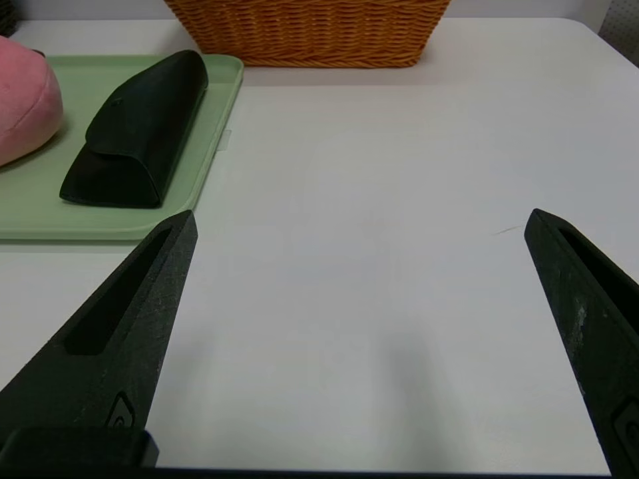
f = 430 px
**Question:** Can you see whether the spot at (x=363, y=291) or the case @ (x=139, y=132) is farther from the camera?
Options: the spot at (x=363, y=291) | the case @ (x=139, y=132)
**Answer:** the case @ (x=139, y=132)

**Question:** Estimate the true distance between the spot at (x=492, y=402) and the case @ (x=139, y=132).
Options: 50 centimeters | 13 centimeters | 7 centimeters | 26 centimeters
**Answer:** 26 centimeters

**Question:** Could you tell me how far apart the spot at (x=102, y=34) and the spot at (x=462, y=268) really are?
Options: 52 centimeters | 32 centimeters
**Answer:** 52 centimeters

**Question:** Given the spot at (x=102, y=34) and the spot at (x=197, y=166), return the one farther from the camera.
Options: the spot at (x=197, y=166) | the spot at (x=102, y=34)
**Answer:** the spot at (x=102, y=34)

**Question:** I want to know how far the spot at (x=462, y=268) is from the camera.
Options: 24 centimeters | 40 centimeters | 66 centimeters
**Answer:** 24 centimeters

**Question:** What's the as-the-crow-flies distance from the spot at (x=550, y=358) to the spot at (x=178, y=454)?
Options: 17 centimeters | 9 centimeters
**Answer:** 17 centimeters

